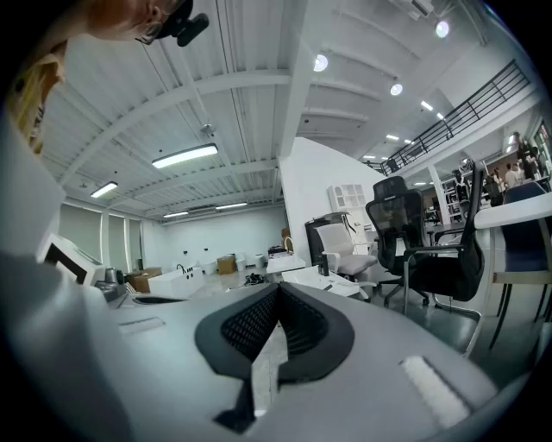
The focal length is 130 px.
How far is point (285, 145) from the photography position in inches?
80.66

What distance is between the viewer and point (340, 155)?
3.451 metres

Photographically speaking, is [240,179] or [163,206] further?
[163,206]

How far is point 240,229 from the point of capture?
5.389 meters

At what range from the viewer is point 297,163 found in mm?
3187

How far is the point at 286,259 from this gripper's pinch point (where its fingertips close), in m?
1.910

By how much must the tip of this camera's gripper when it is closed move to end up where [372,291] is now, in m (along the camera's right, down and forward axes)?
(1.082, 0.779, 1.064)

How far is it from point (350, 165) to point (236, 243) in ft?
16.640

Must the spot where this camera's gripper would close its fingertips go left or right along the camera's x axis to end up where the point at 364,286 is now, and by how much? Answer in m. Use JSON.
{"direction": "right", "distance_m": 1.083}

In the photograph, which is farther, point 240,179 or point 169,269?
point 169,269

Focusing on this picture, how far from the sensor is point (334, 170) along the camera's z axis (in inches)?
130.44

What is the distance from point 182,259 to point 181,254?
0.243 m

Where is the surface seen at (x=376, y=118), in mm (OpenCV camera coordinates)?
(4286, -4316, 3975)

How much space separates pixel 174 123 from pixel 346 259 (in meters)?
2.859

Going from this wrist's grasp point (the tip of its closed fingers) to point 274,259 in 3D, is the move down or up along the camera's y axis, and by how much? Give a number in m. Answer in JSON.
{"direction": "down", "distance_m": 0.630}

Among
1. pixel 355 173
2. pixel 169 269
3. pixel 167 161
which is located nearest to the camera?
pixel 167 161

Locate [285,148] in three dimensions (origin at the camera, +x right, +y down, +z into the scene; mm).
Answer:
(147, -1240, 2129)

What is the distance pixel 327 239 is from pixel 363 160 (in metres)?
6.587

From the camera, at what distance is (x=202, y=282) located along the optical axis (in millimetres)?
3277

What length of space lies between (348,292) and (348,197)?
2.973 meters

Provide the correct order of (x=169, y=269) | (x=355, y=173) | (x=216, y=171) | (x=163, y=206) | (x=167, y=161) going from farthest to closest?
(x=169, y=269) → (x=163, y=206) → (x=355, y=173) → (x=216, y=171) → (x=167, y=161)

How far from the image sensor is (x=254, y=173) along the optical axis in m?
3.369

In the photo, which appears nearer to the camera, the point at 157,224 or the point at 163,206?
the point at 163,206

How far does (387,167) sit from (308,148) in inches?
171.30

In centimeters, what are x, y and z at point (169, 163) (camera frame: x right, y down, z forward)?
(-173.5, -87.8, 164.1)

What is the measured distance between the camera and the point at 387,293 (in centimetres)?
100.6

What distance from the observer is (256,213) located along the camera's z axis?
5.506 metres
